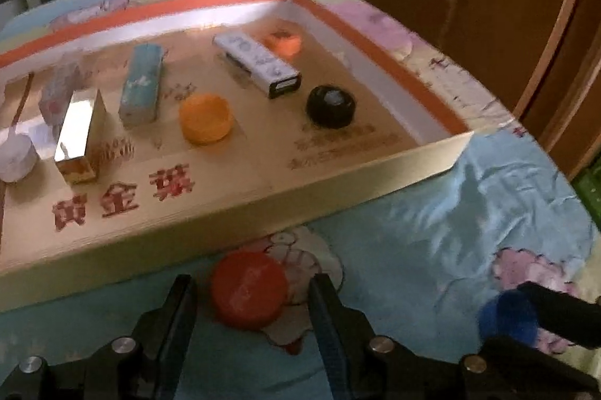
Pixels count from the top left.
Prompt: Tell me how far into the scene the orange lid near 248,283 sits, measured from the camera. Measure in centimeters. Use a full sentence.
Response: The distance between the camera and the orange lid near 248,283 comes out to 11.7 centimetres.

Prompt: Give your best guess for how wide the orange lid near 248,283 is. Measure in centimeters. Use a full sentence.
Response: The orange lid near 248,283 measures 2.9 centimetres across.

